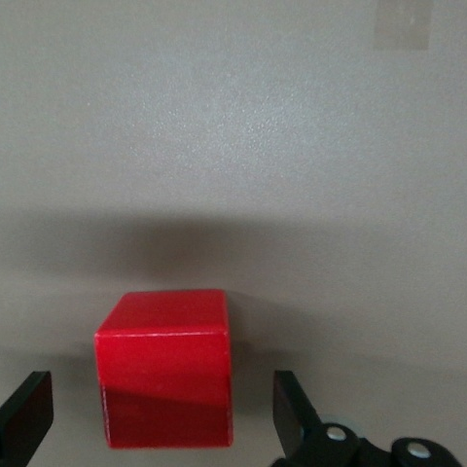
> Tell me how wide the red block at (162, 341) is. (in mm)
Looks like 49 millimetres.
